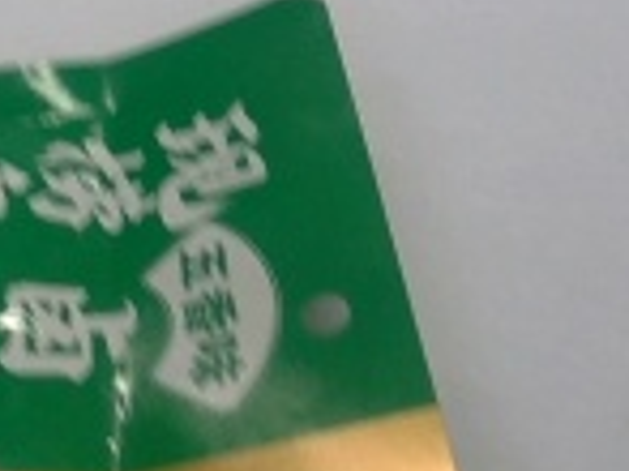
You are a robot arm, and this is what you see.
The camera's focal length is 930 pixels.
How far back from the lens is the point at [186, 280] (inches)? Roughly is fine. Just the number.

7

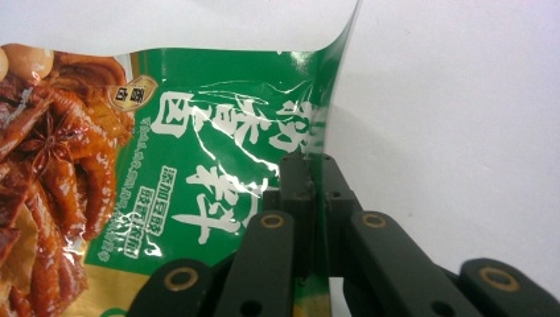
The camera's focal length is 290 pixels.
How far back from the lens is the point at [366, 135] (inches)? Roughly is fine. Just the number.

6

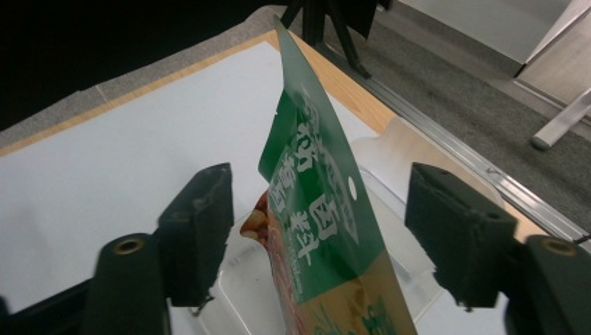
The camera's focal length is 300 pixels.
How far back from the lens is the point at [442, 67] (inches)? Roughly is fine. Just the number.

56

